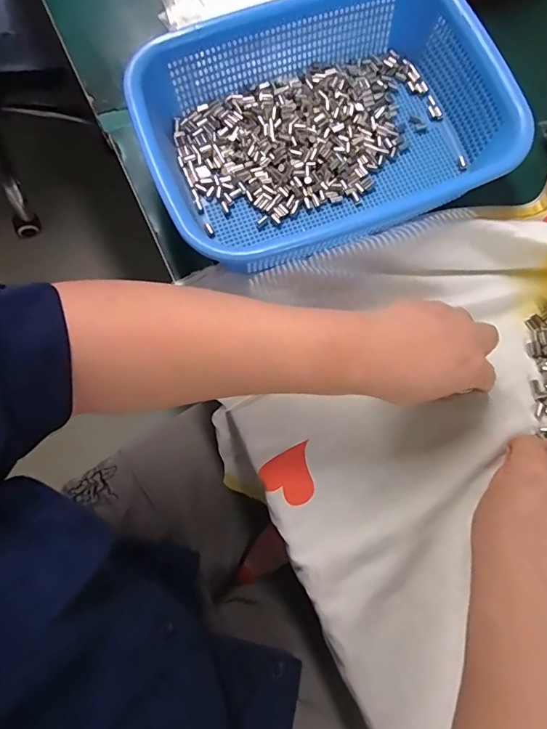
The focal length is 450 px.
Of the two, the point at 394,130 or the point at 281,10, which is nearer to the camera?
the point at 281,10

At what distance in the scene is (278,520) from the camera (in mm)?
356

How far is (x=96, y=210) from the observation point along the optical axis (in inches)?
56.04

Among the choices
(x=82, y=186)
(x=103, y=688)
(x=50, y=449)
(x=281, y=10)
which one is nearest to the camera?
(x=103, y=688)

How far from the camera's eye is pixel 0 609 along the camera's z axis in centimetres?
21.3

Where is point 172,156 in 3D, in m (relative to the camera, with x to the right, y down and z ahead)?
(-0.087, -0.181, 0.391)

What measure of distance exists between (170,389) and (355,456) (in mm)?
164

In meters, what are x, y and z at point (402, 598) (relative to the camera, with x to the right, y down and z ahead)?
(0.097, 0.175, 0.344)

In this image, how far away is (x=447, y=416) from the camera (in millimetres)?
364

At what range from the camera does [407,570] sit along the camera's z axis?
0.344m

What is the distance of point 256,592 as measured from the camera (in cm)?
54.2

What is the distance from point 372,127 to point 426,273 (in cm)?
14.9

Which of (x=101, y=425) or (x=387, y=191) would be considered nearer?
(x=387, y=191)

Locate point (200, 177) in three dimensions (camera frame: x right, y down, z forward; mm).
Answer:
(-63, -165, 396)

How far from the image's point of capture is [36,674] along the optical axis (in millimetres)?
210

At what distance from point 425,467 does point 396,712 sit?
17.0 centimetres

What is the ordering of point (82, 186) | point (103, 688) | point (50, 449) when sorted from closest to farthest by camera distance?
point (103, 688), point (50, 449), point (82, 186)

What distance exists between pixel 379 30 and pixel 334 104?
0.261 ft

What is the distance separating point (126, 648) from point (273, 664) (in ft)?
0.754

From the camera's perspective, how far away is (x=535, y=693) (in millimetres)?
233

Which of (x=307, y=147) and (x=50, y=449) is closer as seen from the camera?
(x=307, y=147)

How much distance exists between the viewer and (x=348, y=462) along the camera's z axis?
1.182 ft

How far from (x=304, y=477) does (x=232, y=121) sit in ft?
1.040
